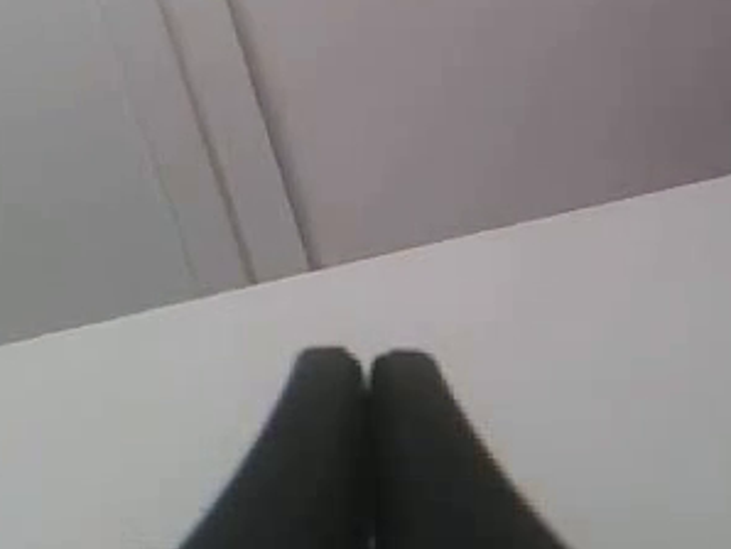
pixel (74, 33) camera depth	1040 mm.
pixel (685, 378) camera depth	525 mm.
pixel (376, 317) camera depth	668 mm.
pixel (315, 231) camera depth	1114 mm.
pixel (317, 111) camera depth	1062 mm.
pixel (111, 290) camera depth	1154 mm.
